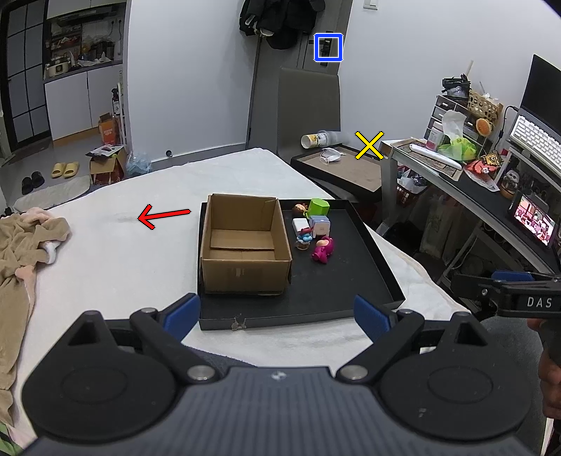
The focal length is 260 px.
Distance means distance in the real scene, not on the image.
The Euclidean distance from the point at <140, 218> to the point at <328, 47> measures 120.2 centimeters.
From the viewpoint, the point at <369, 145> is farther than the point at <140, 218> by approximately 53.0 centimeters.
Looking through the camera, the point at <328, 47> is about 107.5 centimeters away.
